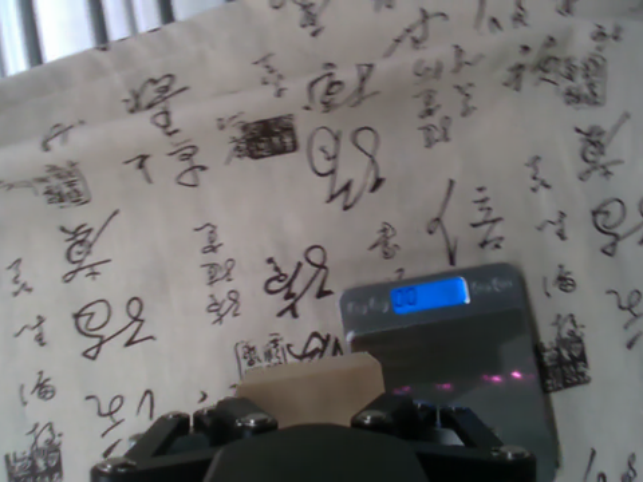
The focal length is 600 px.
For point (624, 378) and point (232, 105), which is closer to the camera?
point (232, 105)

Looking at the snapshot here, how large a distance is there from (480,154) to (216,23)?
6.56 inches

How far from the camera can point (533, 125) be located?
343 millimetres

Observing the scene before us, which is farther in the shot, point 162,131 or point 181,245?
point 181,245

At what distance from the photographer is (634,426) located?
34.0 centimetres

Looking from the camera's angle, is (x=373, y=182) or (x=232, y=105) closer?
(x=232, y=105)

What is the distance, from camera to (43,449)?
0.329 metres

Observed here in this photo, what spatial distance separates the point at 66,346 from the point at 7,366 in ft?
0.107

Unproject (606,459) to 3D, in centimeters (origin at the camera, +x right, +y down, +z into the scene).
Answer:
(15.8, 12.2, 33.8)

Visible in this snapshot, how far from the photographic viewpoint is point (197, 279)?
33.4 cm

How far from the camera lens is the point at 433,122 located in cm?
34.2

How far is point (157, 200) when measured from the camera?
33.6 cm

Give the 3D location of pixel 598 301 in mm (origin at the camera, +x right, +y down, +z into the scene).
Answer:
(156, 34, 342)

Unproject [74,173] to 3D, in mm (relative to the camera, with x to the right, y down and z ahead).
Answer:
(-134, -37, 329)

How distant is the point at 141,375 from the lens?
331 mm

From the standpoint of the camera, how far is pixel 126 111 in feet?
1.112

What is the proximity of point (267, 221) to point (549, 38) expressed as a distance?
0.596ft

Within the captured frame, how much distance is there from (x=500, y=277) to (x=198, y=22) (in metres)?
0.221

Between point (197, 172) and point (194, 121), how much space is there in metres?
0.039

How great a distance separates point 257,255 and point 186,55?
4.68 inches

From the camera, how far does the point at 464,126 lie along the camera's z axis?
0.343 metres
